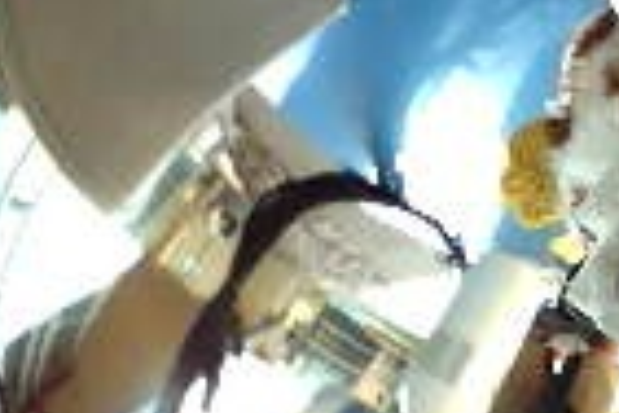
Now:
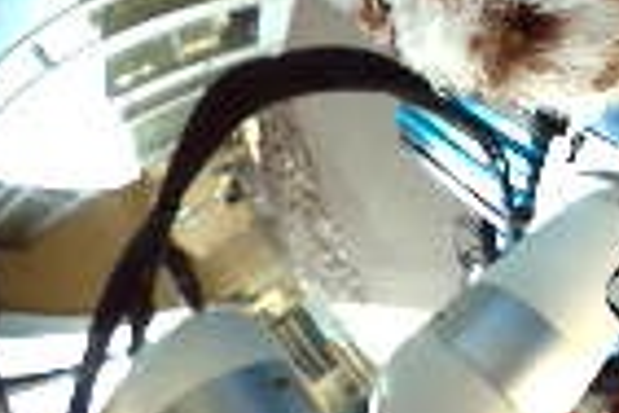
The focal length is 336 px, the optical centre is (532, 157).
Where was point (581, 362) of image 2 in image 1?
[493, 354]
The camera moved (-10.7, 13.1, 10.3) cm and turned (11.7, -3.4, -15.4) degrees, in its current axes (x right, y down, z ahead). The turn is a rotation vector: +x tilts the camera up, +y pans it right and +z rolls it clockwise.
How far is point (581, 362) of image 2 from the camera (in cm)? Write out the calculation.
Same point in image 1: (493, 354)
Lens distortion: too large to triangulate
Depth: about 16.1 cm
